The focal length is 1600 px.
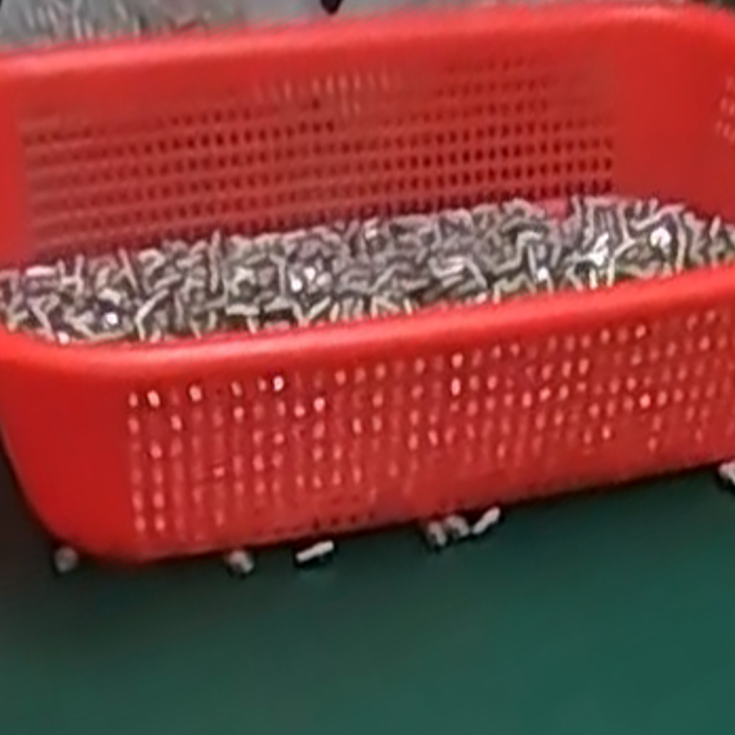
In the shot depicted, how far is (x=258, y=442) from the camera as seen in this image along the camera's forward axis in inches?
15.04

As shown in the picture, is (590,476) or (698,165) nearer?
(590,476)

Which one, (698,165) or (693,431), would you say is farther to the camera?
(698,165)

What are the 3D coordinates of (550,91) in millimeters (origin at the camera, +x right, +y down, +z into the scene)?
(64, -96, 565)

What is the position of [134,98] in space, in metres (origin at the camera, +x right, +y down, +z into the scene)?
(-0.075, -0.086, 0.526)

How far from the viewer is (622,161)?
1.912 feet

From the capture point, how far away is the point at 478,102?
22.08 inches

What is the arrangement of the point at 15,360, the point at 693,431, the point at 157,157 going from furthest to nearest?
the point at 157,157 → the point at 693,431 → the point at 15,360

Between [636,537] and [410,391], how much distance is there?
0.288 feet

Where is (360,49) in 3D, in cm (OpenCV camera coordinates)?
(-0.2, -10.6, 54.5)

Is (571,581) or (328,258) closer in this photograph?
(571,581)

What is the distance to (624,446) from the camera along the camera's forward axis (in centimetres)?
41.9

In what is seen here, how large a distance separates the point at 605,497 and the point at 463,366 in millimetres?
70

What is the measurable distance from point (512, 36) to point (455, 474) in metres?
0.203

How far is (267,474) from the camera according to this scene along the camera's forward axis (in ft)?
1.279

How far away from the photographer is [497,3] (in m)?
0.557

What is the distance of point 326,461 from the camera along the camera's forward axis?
0.392m

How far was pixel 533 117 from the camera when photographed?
0.569 meters

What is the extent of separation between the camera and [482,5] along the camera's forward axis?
0.560 m

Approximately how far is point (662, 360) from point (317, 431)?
0.295ft

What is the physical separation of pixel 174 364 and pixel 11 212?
18.5cm

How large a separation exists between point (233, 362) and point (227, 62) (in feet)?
0.653

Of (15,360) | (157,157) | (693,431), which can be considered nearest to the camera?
(15,360)
